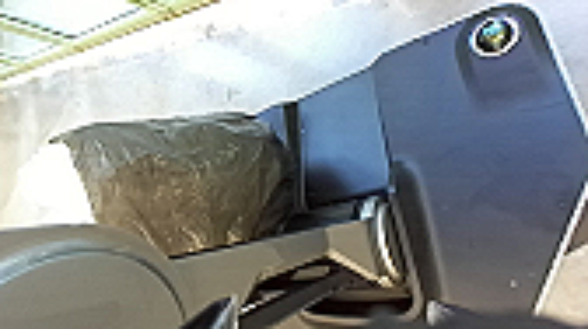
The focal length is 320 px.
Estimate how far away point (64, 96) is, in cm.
202.4
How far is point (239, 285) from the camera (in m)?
0.229
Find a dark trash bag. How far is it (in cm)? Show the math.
Pixel: (187, 176)
Edges: (90, 193), (292, 176)
Size in pixels = √((292 - 90)² + (193 - 176)²) = 203 px
Physical size ≈ 24.7 cm
Depth = focal length · physical size / size in pixels = 320 · 24.7 / 203 = 38.9 cm
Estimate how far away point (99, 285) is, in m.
0.145
